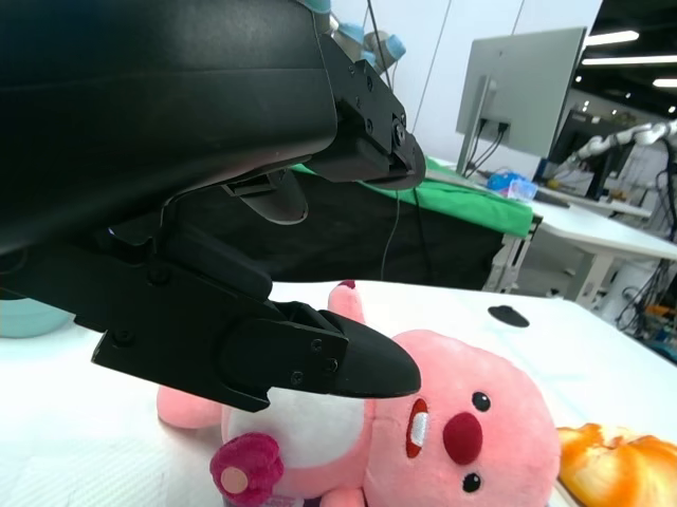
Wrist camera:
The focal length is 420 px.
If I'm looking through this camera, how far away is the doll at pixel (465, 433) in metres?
About 0.200 m
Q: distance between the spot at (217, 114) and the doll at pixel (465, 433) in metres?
About 0.190 m
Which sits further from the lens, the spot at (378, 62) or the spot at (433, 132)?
The spot at (433, 132)
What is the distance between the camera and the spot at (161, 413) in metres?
About 0.273 m
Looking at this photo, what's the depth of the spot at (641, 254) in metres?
About 1.131 m
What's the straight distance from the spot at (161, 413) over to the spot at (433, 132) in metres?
About 2.124 m
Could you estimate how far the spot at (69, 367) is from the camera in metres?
About 0.297 m
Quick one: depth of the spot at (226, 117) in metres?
About 0.066 m
